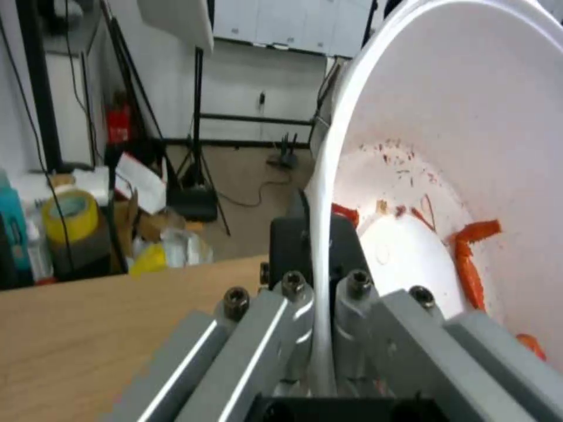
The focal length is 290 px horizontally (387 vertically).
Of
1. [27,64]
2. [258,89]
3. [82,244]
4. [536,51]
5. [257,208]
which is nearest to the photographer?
[536,51]

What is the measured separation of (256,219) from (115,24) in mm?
1430

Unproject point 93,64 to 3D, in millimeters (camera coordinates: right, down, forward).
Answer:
(-1040, -611, 1554)

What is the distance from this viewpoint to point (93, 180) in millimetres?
977

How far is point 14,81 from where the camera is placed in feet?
2.819

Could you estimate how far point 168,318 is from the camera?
1.700ft

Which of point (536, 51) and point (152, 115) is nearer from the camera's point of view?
point (536, 51)

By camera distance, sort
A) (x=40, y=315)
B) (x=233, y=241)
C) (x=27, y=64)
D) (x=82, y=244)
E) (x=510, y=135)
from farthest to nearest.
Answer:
1. (x=233, y=241)
2. (x=27, y=64)
3. (x=82, y=244)
4. (x=40, y=315)
5. (x=510, y=135)

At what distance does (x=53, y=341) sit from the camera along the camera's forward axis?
44.5 cm

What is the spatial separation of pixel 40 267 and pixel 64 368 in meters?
0.410

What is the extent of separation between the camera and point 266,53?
8.602 feet

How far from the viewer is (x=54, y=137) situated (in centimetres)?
94.7

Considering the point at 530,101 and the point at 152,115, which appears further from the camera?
the point at 152,115

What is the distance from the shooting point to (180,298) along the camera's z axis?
555mm

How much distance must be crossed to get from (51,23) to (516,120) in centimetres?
186.0

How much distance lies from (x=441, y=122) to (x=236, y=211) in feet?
6.731

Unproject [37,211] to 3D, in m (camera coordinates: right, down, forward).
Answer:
(-0.665, 0.001, 0.762)

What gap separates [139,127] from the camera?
225.9 centimetres

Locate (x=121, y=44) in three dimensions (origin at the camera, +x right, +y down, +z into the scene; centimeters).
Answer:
(-116.0, -91.2, 203.7)

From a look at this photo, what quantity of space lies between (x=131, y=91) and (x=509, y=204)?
2.442m

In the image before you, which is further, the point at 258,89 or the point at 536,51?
the point at 258,89

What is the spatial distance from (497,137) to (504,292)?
0.093 m

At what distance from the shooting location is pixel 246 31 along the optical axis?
7.552 feet
